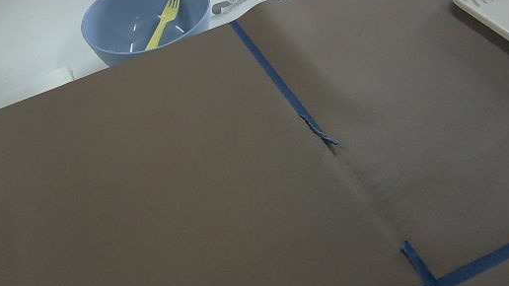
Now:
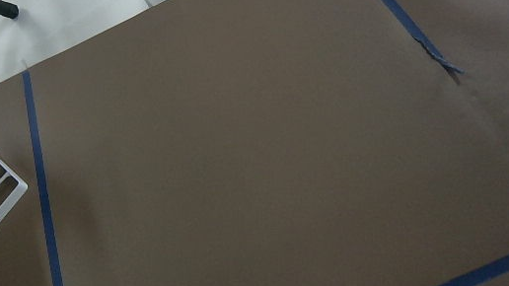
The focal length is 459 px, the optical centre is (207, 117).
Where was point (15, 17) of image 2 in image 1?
out of view
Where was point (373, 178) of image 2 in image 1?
[255, 236]
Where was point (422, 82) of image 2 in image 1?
[304, 152]
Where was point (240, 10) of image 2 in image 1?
[152, 87]
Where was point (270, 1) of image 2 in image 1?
[180, 81]
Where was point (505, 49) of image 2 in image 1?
[375, 127]
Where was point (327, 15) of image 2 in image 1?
[228, 94]
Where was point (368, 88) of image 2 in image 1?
[257, 156]
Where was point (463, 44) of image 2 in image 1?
[340, 122]
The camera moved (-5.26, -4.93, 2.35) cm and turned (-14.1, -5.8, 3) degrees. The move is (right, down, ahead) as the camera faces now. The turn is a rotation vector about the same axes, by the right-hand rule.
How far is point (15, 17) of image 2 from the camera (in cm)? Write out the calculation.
Same point in image 1: out of view, so can't triangulate
Depth ≈ 76.8 cm
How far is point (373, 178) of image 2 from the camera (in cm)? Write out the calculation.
Same point in image 1: (255, 236)
Lens distortion: small
Without the rotation = (255, 236) rotated by (14.1, 5.8, -3) degrees = (304, 118)
Disparity in x = 304 - 373 = -69 px
Pixels from centre = 304 - 207 = 97 px
Depth = (focal length × move right - pixels from centre × move ahead) / disparity = (459 × (-5.26) - 97 × 2.35) / (-69) = (-2414.34 - 227.95) / (-69) = -2642.29 / (-69) = 38.3 cm
